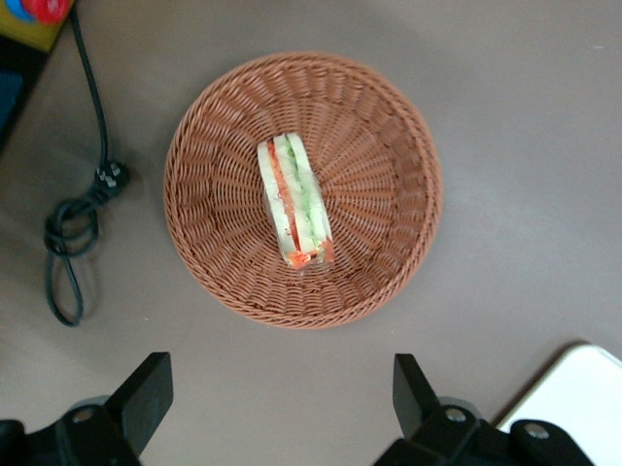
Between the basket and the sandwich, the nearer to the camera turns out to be the sandwich.
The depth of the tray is 491 millimeters.
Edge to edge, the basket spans 292 millimeters.
